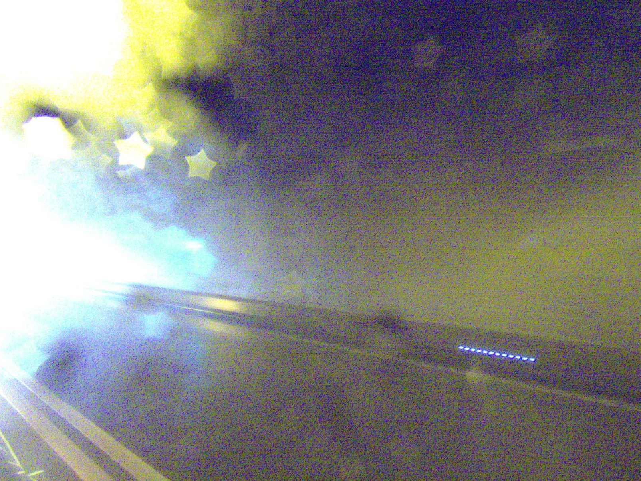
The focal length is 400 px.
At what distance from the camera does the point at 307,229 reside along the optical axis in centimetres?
867

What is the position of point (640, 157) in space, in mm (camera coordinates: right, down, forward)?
(3947, -1000, 4936)

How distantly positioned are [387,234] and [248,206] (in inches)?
158

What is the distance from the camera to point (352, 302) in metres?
7.59

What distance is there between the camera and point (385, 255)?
7.36 metres

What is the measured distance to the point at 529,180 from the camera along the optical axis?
5.74 metres

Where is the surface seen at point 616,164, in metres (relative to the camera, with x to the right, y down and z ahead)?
(3.75, -0.94, 5.06)

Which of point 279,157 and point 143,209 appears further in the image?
point 143,209

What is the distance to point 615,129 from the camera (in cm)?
503

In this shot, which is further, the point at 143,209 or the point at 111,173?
the point at 111,173

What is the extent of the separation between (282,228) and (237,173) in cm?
205

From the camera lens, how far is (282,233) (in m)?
9.21

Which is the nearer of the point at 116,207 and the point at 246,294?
the point at 246,294

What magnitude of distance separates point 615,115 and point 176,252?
11121mm

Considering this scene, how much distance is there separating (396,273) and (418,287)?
0.49 metres

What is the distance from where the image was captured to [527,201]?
576 cm

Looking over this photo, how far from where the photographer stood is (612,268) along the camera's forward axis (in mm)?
5083

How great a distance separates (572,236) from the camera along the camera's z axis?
539 centimetres

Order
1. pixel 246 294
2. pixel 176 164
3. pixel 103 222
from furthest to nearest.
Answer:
pixel 103 222 > pixel 176 164 > pixel 246 294

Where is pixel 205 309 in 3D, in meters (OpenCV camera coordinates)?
(-3.14, 1.83, 10.95)

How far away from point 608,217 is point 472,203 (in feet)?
5.80

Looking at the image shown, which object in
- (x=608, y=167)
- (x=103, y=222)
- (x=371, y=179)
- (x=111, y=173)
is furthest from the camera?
(x=103, y=222)

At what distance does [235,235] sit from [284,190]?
2091 millimetres
